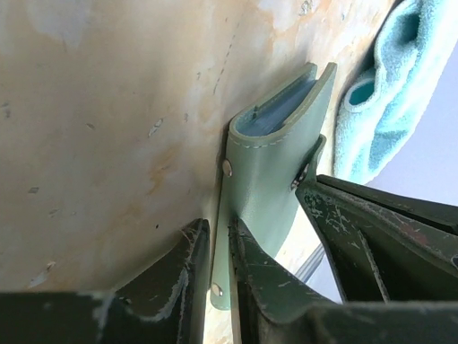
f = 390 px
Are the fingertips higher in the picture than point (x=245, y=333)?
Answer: Yes.
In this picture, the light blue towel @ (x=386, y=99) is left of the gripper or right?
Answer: Compared with the jaws, the light blue towel @ (x=386, y=99) is off to the right.
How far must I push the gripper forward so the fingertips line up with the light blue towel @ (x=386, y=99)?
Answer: Along where the gripper points, the separation between its tips and the light blue towel @ (x=386, y=99) is 14.3 cm.
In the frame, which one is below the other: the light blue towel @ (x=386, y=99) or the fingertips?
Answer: In the frame, the fingertips are below the light blue towel @ (x=386, y=99).
